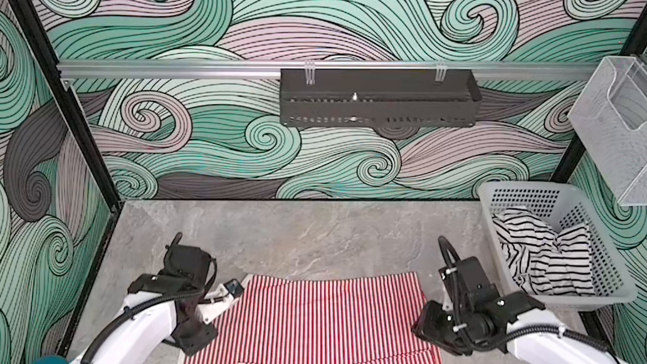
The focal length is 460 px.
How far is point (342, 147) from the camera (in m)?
1.14
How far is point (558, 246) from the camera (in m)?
1.09
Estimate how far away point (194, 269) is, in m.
0.72
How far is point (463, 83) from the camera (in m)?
0.97
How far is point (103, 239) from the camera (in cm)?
122.1
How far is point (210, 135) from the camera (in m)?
1.13
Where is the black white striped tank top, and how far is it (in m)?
(543, 259), 1.060 m
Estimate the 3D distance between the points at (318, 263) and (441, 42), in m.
0.55
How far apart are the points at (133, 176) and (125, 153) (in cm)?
7.6
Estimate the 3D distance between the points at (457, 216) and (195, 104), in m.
0.72
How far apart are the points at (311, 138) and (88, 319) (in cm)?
66.1
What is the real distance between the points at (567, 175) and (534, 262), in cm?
28.7
